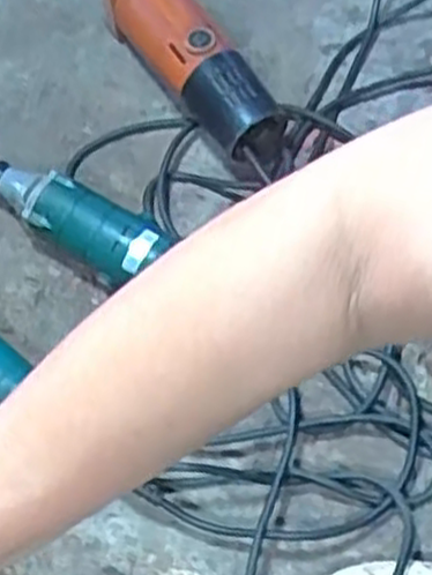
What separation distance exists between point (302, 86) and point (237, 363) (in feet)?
1.72

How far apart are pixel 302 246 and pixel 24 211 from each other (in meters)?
0.44

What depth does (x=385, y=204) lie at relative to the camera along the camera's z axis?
10.04 inches

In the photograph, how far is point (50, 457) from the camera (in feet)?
0.95

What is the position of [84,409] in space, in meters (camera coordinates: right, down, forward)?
(-0.043, 0.040, 0.285)

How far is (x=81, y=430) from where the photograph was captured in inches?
11.29

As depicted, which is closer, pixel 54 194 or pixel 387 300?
pixel 387 300

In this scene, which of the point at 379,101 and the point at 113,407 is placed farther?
the point at 379,101

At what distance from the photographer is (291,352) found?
0.27m

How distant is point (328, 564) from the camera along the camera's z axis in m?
0.60

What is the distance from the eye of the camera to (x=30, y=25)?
794 millimetres

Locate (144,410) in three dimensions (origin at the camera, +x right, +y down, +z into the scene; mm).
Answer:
(-23, 39, 281)

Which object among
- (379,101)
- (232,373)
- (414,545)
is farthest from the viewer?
(379,101)

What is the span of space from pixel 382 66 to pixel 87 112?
25.3cm

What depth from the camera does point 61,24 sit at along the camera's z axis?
0.79m

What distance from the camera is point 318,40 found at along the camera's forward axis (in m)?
0.78

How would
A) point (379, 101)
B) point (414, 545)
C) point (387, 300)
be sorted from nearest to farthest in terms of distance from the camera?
point (387, 300) → point (414, 545) → point (379, 101)

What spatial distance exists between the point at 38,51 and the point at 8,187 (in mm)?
159

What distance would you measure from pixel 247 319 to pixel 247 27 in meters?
0.57

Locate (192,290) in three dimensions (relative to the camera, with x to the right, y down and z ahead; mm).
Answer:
(-7, 1, 271)

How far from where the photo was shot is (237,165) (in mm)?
715

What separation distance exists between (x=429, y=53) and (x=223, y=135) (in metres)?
0.19

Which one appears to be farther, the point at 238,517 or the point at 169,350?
the point at 238,517
